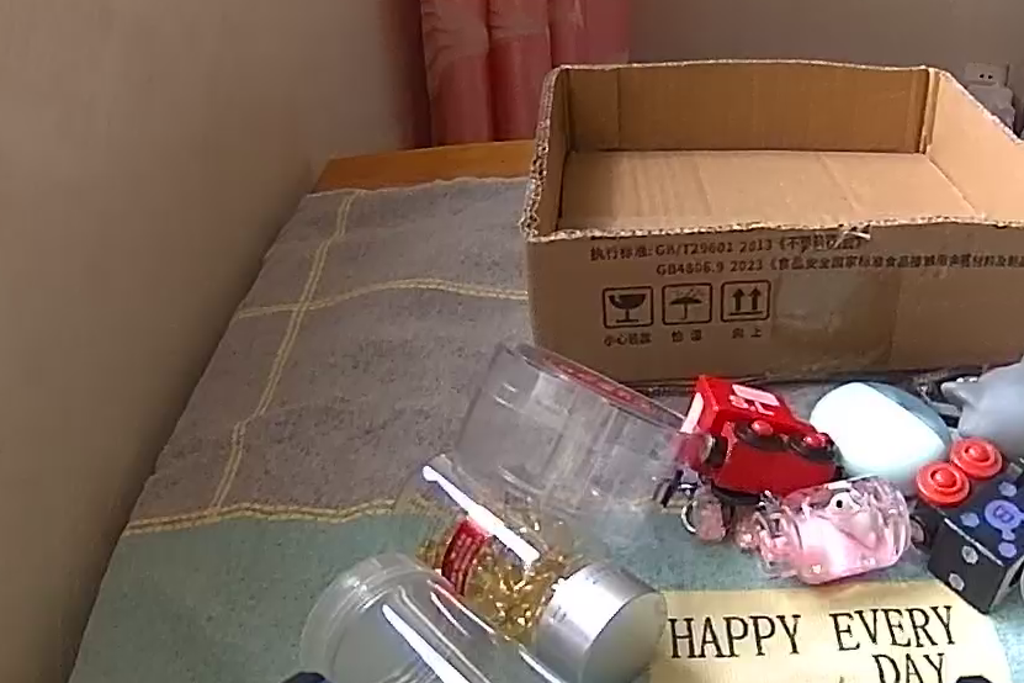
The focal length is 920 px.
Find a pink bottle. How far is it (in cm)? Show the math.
Position in the image: (827, 533)
Edges: (757, 553), (908, 514)
Size in pixels = √((908 − 757)² + (553 − 514)²) = 156 px
Actual size ≈ 5.4 cm
Distance from the camera = focal length × actual size / size in pixels = 920 × 5.4 / 156 = 31.8 cm
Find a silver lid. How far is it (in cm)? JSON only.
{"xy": [581, 613], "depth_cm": 26.1}
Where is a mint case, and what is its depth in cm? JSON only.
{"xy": [882, 428], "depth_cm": 34.5}
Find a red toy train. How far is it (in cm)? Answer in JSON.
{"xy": [753, 440], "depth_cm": 31.8}
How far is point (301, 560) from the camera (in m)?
0.33
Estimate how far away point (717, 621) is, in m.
0.31
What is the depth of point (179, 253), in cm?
41.7
